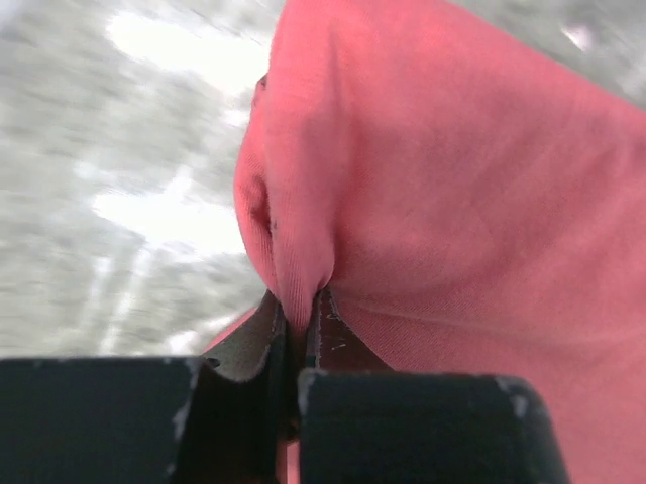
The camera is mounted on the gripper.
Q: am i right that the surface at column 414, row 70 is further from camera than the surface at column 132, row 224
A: No.
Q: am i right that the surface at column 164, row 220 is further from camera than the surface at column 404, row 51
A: Yes.
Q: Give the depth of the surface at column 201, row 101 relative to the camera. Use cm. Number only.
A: 13.6
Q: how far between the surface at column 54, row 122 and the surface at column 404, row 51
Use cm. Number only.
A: 12.3
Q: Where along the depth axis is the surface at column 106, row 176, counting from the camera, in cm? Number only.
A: 14.4
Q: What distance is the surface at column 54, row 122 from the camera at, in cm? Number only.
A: 13.8
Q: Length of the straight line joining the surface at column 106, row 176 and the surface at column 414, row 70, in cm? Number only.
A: 11.4
